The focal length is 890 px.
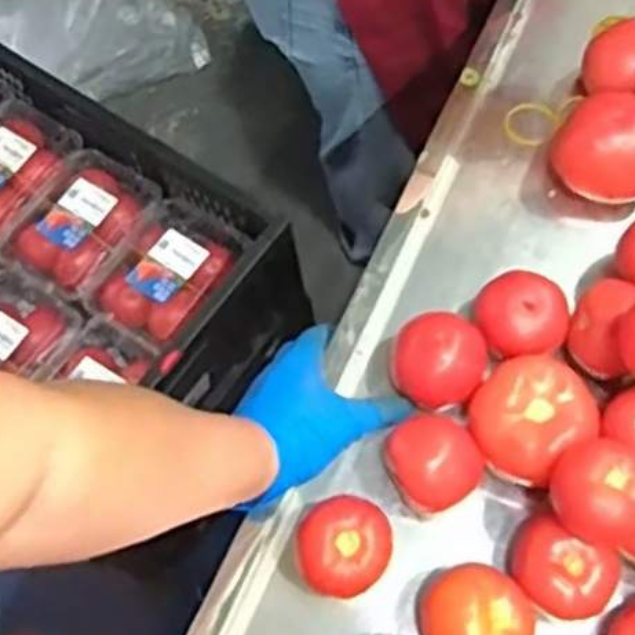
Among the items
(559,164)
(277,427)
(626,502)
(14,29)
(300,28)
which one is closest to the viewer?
(626,502)

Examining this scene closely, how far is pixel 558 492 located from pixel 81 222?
27.38 inches

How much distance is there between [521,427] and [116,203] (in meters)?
0.650

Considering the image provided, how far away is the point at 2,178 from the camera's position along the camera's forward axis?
108.4 centimetres

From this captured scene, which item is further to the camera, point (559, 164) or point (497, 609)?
point (559, 164)

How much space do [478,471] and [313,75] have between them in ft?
1.615

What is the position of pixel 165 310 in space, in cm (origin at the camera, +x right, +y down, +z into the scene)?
(-17.1, -1.0, 102.0)

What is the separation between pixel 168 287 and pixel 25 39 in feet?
2.837

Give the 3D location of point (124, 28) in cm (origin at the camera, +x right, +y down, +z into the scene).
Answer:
(-35.9, -53.9, 162.0)

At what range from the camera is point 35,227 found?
1053 mm

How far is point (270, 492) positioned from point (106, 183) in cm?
60.9

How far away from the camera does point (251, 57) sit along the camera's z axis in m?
1.696

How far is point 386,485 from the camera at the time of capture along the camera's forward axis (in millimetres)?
626

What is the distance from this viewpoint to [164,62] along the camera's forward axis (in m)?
1.677

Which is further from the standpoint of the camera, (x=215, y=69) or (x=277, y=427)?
(x=215, y=69)

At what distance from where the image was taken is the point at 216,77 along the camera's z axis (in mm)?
1727

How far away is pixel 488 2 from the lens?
0.765m

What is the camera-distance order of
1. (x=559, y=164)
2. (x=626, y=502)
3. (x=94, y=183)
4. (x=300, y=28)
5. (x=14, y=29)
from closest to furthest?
1. (x=626, y=502)
2. (x=559, y=164)
3. (x=300, y=28)
4. (x=94, y=183)
5. (x=14, y=29)

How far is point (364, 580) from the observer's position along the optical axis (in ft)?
1.856

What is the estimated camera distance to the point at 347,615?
1.976 feet

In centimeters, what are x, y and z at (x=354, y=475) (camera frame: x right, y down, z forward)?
(2.6, 10.8, 63.0)

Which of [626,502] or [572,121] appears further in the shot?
[572,121]

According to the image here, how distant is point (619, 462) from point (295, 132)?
1.094m
